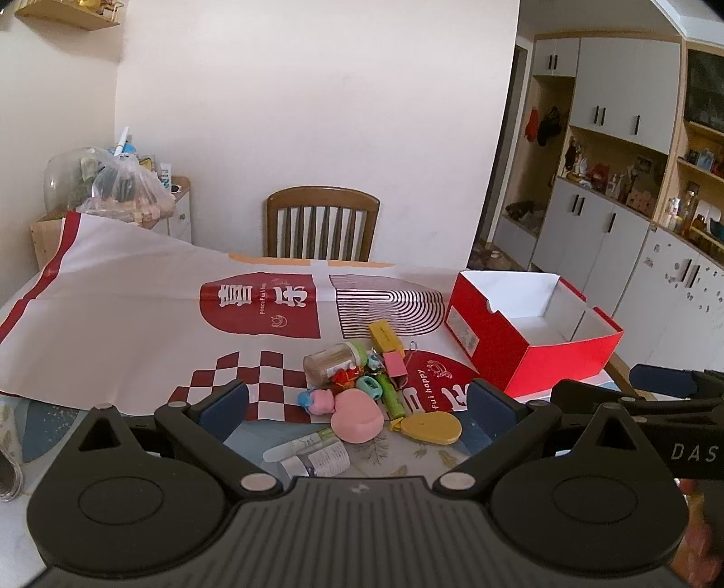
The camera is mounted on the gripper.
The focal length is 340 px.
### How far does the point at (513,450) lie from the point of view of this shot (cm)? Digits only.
6.9

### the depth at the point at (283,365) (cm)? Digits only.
46.8

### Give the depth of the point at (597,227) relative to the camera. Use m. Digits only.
1.947

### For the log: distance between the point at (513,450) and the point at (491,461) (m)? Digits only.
0.008

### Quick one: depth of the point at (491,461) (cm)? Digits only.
6.6

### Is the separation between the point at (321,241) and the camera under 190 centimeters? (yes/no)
Yes.

